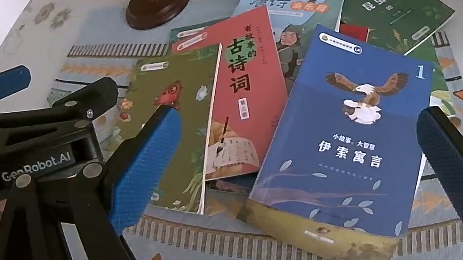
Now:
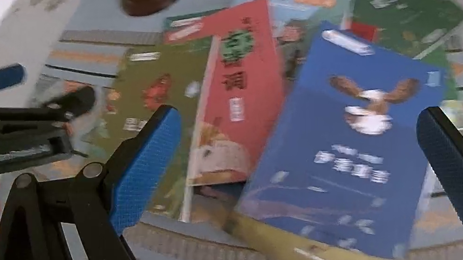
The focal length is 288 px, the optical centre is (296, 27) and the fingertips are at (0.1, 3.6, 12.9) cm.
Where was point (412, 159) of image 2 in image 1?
[406, 145]
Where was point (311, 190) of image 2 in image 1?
[315, 176]
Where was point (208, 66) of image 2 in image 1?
[216, 72]
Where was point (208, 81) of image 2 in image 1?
[217, 85]
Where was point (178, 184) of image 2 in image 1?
[194, 180]
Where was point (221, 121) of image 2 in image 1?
[230, 120]
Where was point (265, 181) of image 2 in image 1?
[274, 171]
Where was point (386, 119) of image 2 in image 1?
[379, 109]
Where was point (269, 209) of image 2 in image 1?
[278, 196]
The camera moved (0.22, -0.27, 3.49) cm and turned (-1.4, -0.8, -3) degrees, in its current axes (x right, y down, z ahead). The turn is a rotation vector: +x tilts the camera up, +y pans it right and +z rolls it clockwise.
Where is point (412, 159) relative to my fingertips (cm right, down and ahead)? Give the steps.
In image 1: (406, 145)
Lens distortion: too large to triangulate
Estimated depth ≈ 25.5 cm
Right of the camera ≈ 11.8 cm
Down from the camera ≈ 13.5 cm
Offset = (right, down, depth) - fingertips = (11.8, 13.5, 25.5) - (0.1, 3.6, 12.9) = (11.7, 9.9, 12.6) cm
Between the fingers? no
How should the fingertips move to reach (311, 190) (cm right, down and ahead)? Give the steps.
In image 1: (315, 176)
Lens distortion: too large to triangulate
Estimated depth ≈ 23.4 cm
Right of the camera ≈ 1.3 cm
Down from the camera ≈ 15.0 cm
Offset = (right, down, depth) - fingertips = (1.3, 15.0, 23.4) - (0.1, 3.6, 12.9) = (1.2, 11.4, 10.5) cm
Between the fingers? no
